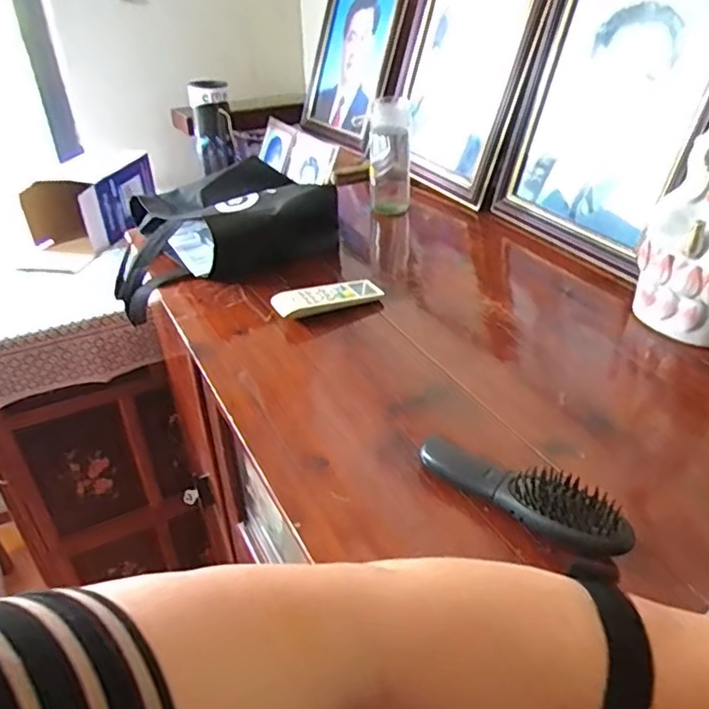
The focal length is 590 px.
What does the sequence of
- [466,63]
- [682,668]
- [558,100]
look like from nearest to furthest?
1. [682,668]
2. [558,100]
3. [466,63]

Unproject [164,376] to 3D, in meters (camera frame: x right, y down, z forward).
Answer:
(-0.383, 0.044, 1.193)

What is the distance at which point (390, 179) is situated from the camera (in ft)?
3.46

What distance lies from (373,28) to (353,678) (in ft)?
4.64

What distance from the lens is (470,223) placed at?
1.02 metres

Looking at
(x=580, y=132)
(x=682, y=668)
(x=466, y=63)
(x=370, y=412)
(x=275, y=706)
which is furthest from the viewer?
(x=466, y=63)

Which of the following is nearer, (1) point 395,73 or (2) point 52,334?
(2) point 52,334

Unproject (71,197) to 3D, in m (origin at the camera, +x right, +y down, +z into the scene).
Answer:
(-0.592, -0.329, 1.240)

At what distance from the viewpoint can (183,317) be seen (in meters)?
0.74

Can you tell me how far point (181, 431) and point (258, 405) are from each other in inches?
29.94

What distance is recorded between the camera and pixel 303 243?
0.85 metres

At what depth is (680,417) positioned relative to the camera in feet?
2.29

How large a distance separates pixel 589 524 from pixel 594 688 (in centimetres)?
17.8

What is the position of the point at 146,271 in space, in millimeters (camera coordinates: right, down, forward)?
(-284, -114, 809)

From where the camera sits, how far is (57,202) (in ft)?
4.16

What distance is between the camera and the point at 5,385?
3.395 feet

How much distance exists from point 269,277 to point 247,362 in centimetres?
23.0

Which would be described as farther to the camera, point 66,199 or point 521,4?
point 66,199

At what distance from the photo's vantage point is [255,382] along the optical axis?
2.012 feet

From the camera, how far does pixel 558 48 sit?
0.90 metres

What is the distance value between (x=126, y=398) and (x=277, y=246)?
53.5cm

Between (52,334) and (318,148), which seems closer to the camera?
(52,334)

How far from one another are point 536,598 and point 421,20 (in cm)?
121.0
